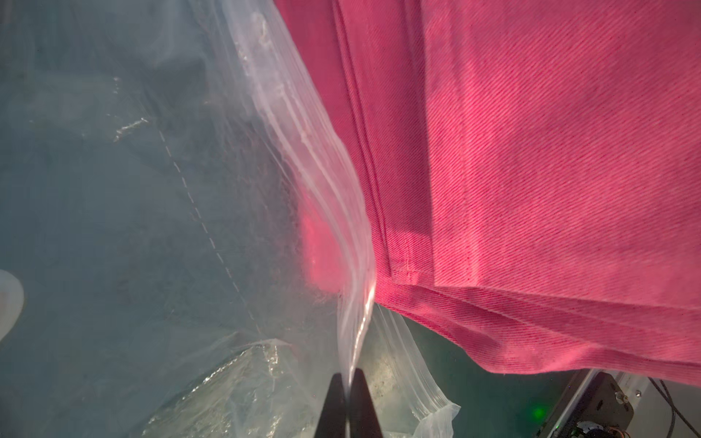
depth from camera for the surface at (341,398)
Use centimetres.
around 8 centimetres

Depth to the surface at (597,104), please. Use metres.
around 0.08 metres

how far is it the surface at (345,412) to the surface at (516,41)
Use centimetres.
around 13 centimetres

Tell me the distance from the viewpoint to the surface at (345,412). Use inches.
around 3 inches

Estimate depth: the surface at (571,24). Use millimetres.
around 78 millimetres

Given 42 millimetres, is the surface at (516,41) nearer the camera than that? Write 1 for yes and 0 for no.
0

